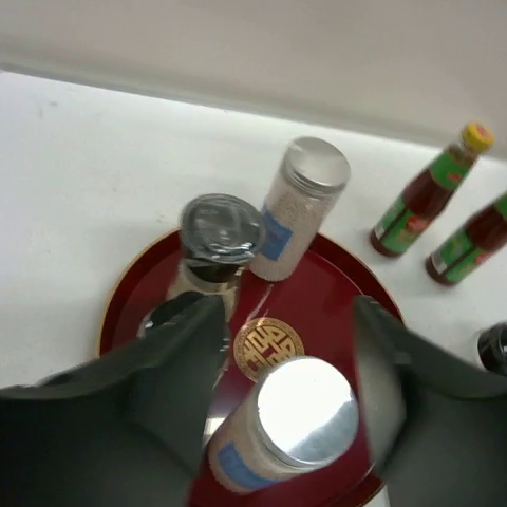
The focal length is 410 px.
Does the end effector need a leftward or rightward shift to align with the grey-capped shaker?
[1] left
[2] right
1
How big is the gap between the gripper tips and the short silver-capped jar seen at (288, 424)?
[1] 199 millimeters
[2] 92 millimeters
2
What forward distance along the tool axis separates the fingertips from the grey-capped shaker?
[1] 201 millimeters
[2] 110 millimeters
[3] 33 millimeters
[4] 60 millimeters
2
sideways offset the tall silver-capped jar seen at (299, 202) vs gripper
right by 4 millimeters
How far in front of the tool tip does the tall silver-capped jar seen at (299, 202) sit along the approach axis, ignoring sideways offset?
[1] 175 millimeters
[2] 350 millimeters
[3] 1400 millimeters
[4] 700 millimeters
1
